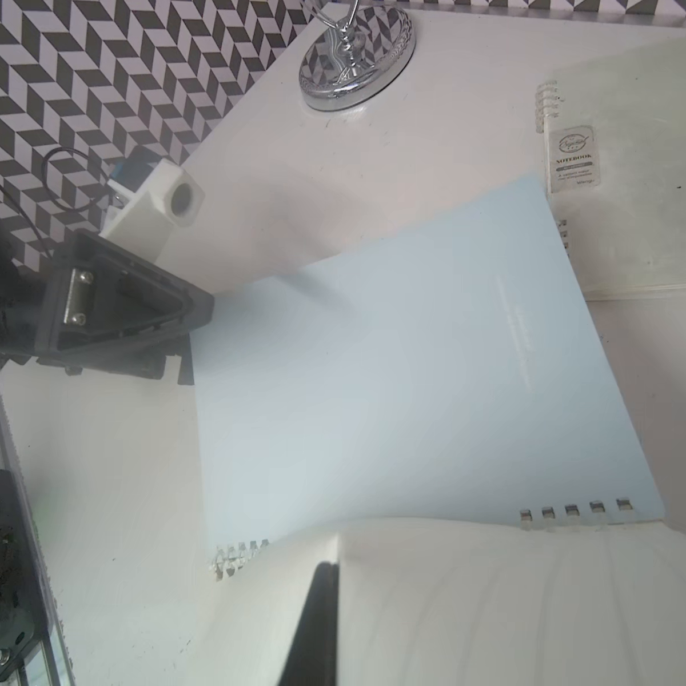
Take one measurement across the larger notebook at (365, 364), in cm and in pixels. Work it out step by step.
Physical span: about 24.3 cm
Endpoints: (195, 378), (601, 347)
Span in pixels = sqrt((601 - 195)^2 + (378 - 347)^2) = 407 px
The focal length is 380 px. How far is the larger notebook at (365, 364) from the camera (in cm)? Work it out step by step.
Distance = focal length * physical span / span in pixels = 380 * 24.3 / 407 = 22.7 cm
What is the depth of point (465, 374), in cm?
21.0
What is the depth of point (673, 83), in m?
0.280
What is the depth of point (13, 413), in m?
0.453
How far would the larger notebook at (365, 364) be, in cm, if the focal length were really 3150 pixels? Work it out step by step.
Distance = focal length * physical span / span in pixels = 3150 * 24.3 / 407 = 188.1 cm
